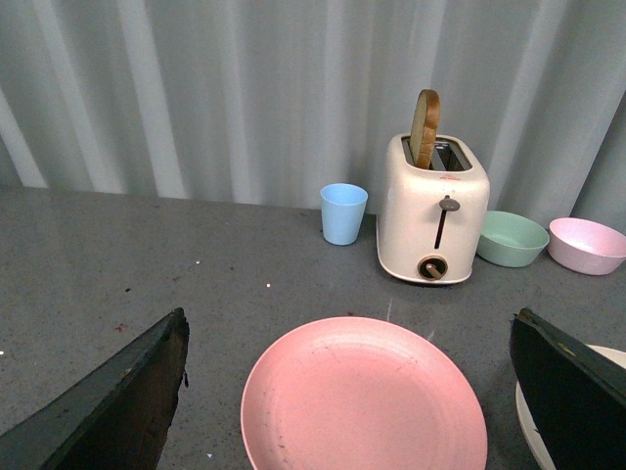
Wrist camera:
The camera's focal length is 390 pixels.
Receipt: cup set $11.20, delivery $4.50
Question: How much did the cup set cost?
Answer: The cup set cost $11.20.

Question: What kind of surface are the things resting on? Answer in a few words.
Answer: A dark grey tabletop

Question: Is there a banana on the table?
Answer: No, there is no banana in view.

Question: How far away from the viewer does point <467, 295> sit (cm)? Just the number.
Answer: 56.3

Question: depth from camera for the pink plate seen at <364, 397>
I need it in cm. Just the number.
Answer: 41.3

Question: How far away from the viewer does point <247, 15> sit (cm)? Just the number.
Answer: 60.6

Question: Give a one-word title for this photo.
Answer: Breakfast

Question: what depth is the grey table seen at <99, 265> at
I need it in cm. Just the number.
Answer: 58.7

